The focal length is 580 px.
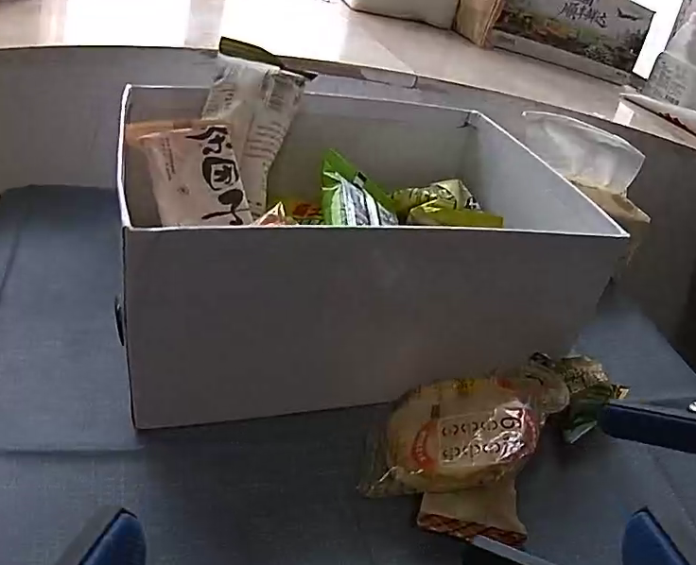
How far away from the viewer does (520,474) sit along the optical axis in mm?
310

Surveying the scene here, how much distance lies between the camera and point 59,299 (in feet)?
1.165

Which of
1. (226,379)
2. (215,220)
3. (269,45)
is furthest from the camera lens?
(269,45)

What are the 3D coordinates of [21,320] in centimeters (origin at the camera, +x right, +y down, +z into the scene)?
(-21.1, 2.0, 33.2)

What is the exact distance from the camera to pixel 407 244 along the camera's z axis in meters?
0.271

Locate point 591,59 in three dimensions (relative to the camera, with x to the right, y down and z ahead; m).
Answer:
(0.397, -0.382, 0.862)

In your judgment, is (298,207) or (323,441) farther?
(298,207)

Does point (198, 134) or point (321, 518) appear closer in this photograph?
point (321, 518)

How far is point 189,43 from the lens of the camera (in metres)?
0.461

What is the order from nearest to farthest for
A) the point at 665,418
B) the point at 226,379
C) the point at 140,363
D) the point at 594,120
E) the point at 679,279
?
the point at 665,418, the point at 140,363, the point at 226,379, the point at 594,120, the point at 679,279

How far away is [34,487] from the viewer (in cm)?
24.0

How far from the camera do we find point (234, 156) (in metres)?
0.361

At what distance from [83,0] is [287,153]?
1.383 ft

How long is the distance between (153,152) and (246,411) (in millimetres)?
157

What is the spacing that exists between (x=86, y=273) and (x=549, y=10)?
764mm

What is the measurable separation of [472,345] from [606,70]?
77.3 centimetres

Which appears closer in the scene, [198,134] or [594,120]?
[198,134]

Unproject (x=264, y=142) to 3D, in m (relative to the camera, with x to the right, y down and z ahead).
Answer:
(-0.054, -0.090, 0.362)

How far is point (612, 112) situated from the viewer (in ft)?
2.099

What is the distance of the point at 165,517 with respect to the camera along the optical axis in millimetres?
247

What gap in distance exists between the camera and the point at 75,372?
307mm

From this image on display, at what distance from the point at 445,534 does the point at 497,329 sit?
12.4 cm

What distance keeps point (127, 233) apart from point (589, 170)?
0.422m
